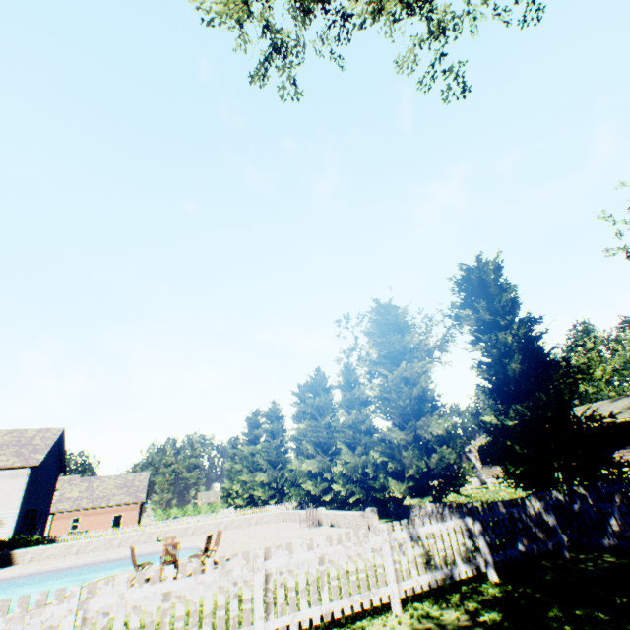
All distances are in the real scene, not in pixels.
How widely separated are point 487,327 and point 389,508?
14.4m

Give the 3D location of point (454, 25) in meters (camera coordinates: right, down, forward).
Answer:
(5.78, -12.03, 13.07)

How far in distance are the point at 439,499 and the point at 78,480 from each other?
5513 cm

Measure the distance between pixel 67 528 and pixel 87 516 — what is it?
2.28 meters

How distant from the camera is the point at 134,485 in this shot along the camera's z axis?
49.3 metres

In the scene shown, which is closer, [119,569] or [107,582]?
[107,582]

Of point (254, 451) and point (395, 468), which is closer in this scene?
point (395, 468)

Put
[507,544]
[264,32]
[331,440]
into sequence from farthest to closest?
1. [331,440]
2. [264,32]
3. [507,544]

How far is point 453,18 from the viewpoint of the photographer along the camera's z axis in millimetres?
12984

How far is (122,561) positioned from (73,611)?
19840 millimetres

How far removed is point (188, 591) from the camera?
9195 mm

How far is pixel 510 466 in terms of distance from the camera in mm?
12414

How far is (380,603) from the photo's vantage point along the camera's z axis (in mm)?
6434

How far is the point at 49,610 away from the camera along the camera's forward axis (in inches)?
172

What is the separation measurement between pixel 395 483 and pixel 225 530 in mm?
16759

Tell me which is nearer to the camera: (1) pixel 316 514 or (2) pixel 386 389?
(2) pixel 386 389

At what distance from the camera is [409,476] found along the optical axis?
1681cm

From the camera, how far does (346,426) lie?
914 inches

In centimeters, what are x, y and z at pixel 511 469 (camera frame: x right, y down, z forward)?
(769, 603, 1233)

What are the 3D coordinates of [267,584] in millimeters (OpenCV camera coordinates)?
(-829, 4674, 5469)

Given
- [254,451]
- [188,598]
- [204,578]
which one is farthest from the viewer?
[254,451]

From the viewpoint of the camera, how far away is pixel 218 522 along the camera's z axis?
84.5ft

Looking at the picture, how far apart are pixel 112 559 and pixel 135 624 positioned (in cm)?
1981
